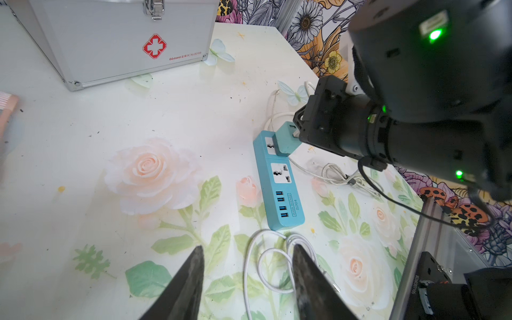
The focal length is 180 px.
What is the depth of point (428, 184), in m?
0.534
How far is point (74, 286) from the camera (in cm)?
17.3
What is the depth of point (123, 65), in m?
0.281
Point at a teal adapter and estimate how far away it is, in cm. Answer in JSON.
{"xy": [285, 137], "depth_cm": 29.7}
